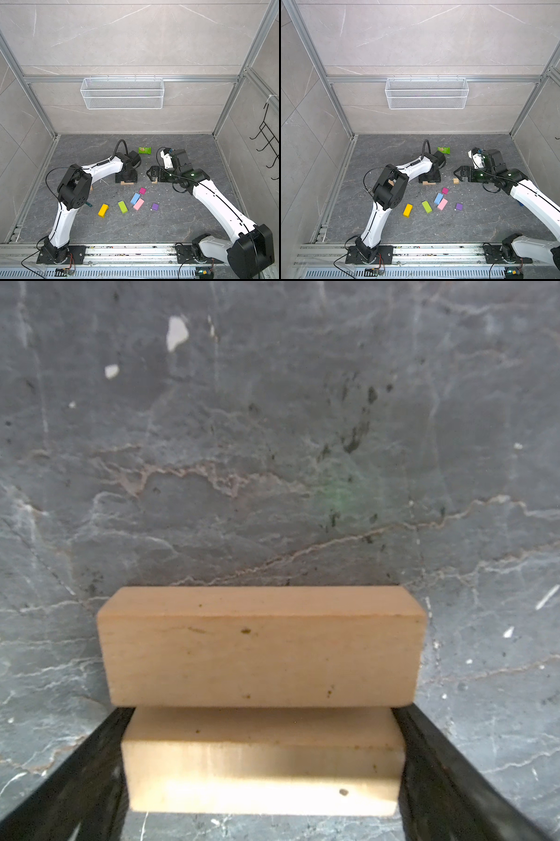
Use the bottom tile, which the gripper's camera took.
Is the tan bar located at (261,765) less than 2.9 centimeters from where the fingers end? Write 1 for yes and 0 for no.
1
